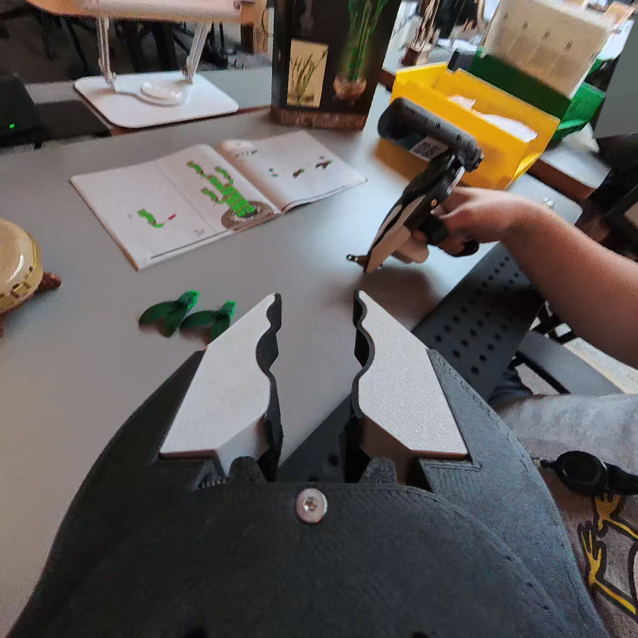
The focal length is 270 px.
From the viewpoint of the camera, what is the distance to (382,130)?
0.301 meters

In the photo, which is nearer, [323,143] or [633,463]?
[633,463]

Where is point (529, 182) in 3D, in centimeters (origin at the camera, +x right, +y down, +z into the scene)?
(47.2, -30.6, 60.1)

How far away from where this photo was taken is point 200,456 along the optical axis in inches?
2.47

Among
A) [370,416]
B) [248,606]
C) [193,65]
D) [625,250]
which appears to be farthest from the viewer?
[625,250]

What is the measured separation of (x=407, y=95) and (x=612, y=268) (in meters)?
0.458

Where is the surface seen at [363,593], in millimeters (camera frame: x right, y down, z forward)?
(7, 41, 40)

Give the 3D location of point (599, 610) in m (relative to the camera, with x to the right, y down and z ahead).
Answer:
(0.175, 0.182, 0.167)

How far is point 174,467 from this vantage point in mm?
60

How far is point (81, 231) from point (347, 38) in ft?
1.643

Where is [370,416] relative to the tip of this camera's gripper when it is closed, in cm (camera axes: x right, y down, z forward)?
(1.4, 4.0, -8.2)

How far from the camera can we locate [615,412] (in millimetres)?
244

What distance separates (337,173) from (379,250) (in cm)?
23.7

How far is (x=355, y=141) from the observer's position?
544 millimetres

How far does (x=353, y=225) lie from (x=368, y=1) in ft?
1.160

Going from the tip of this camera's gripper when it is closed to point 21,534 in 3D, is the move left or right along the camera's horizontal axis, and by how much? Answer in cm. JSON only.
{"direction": "left", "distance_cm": 18.6}

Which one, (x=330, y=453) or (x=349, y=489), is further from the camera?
(x=330, y=453)

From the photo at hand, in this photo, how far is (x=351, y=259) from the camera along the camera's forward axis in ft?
1.126

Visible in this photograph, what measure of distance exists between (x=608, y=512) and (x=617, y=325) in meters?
0.221

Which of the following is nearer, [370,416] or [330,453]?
[370,416]

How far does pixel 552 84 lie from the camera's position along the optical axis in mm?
605

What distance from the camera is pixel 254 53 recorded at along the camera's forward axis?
258.5cm

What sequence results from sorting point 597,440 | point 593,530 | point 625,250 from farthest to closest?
point 625,250, point 597,440, point 593,530

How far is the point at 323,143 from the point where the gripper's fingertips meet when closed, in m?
0.482

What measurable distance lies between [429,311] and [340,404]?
17.7 centimetres

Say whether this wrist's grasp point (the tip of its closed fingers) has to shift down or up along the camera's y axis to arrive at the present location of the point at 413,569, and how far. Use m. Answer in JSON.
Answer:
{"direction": "down", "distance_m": 0.054}

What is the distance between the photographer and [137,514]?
53mm
